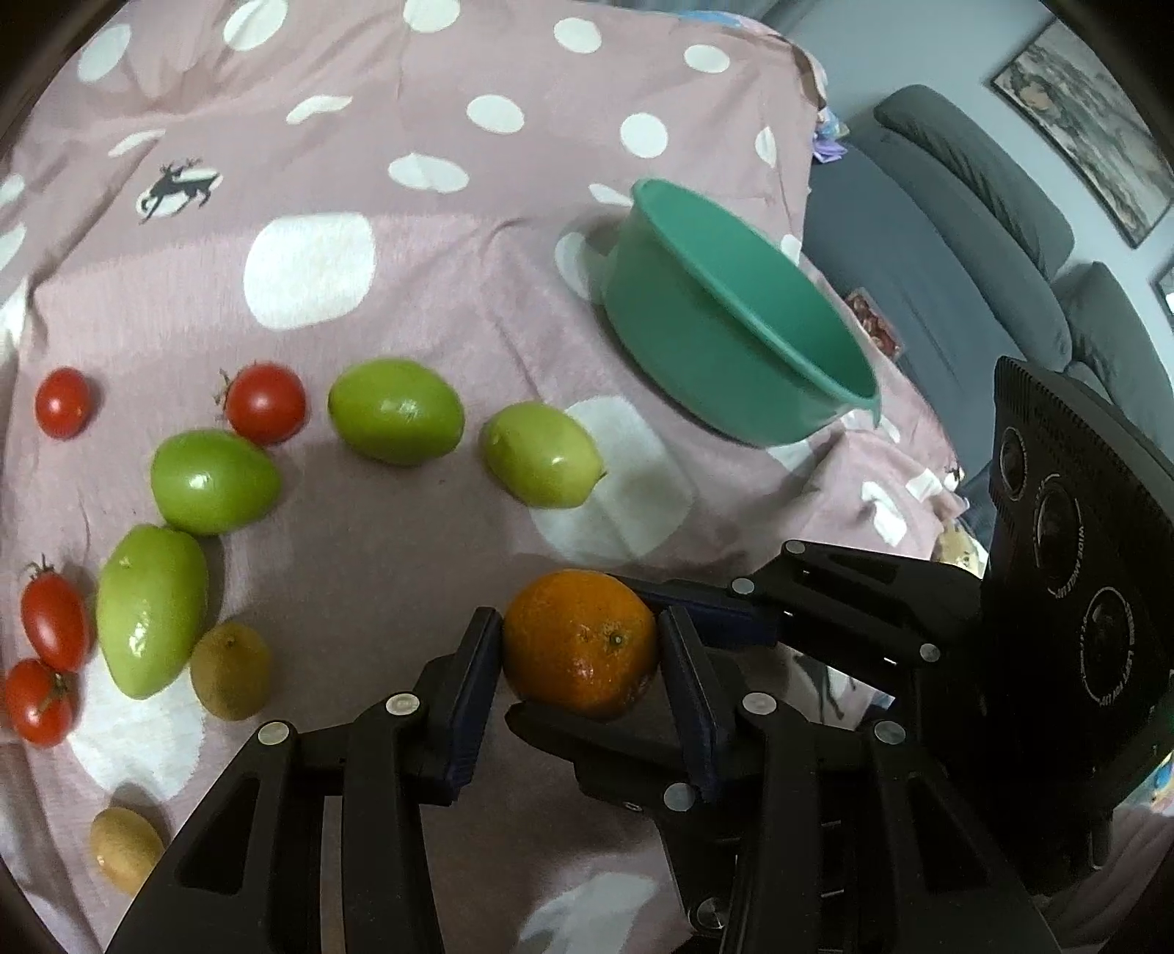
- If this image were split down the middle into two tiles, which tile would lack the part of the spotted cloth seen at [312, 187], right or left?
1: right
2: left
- 1
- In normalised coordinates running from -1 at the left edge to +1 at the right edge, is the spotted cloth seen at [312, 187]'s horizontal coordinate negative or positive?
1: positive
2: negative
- 2
